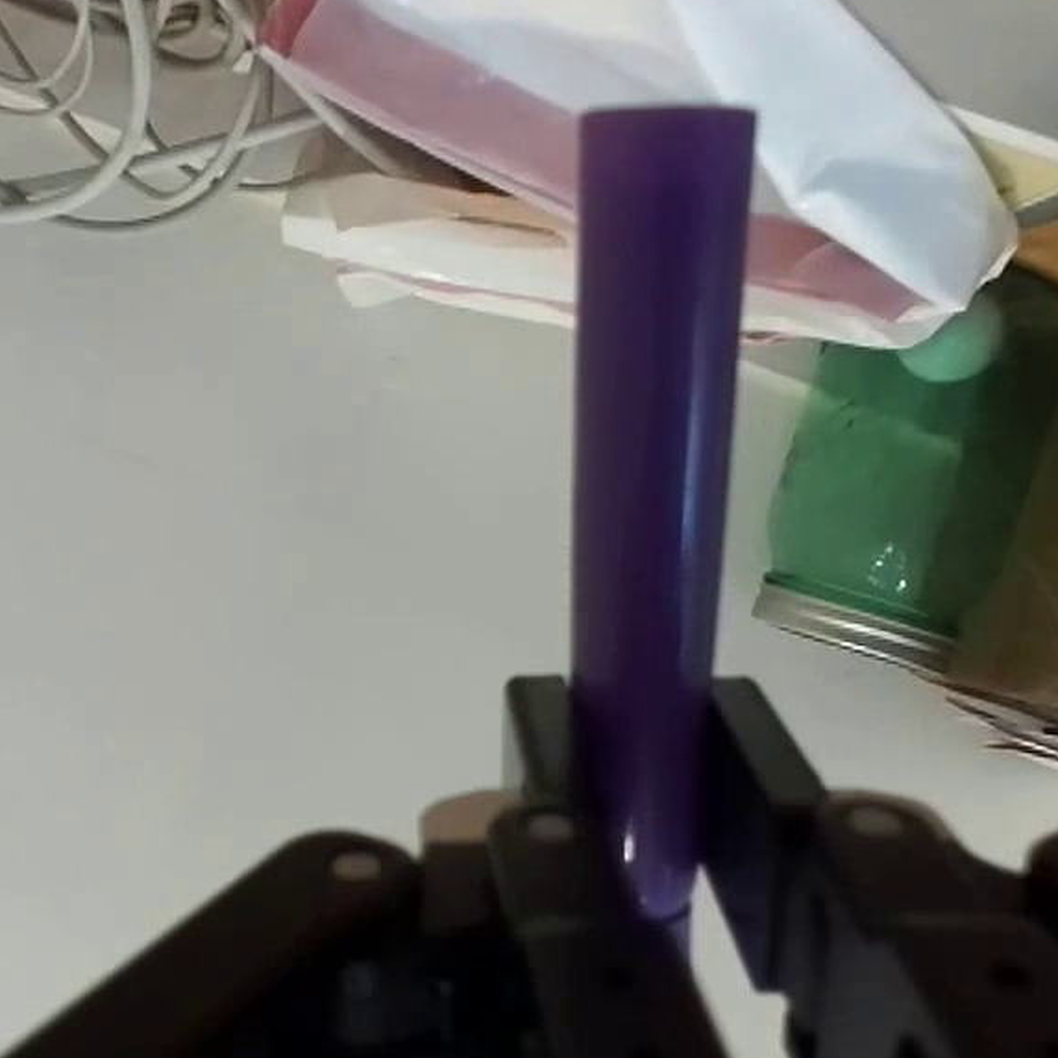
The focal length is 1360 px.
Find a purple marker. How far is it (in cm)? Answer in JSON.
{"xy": [664, 156], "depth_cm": 12.9}
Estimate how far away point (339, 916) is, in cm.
11.1
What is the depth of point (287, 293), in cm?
58.4
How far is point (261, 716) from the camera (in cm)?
59.8
